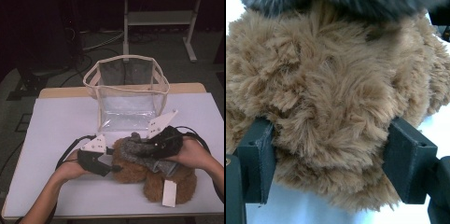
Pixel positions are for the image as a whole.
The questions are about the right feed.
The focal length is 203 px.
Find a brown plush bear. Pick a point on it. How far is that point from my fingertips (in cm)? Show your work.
Where the fingertips would meet: pixel (326, 125), depth: about 11.4 cm
Brown plush bear: pixel (321, 106), depth: about 7.9 cm
Forward = object depth - fingertip depth = 7.9 - 11.4 = -3.5 cm
Right of the fingertips: about -0.5 cm
Down from the fingertips: about -0.9 cm
Total distance = sqrt(forward^2 + right^2 + down^2) = sqrt((-3.5)^2 + (-0.5)^2 + (-0.9)^2) = 3.6 cm
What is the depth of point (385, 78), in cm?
8.1
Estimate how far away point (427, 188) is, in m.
0.069
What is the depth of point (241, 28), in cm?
9.2
